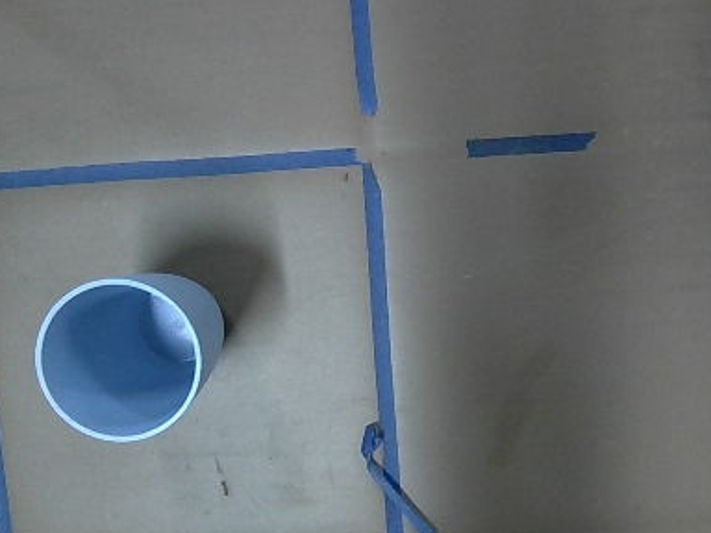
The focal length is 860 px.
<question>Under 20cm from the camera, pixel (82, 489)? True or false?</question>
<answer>False</answer>
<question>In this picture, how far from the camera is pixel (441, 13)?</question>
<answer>48.0cm</answer>
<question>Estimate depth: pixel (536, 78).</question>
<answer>48.0cm</answer>
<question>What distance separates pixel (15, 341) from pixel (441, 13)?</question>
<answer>31.5cm</answer>
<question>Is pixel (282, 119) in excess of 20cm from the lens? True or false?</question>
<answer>True</answer>
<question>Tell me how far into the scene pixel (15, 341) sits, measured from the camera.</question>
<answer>52.4cm</answer>
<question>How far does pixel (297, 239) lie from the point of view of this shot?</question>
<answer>50.3cm</answer>
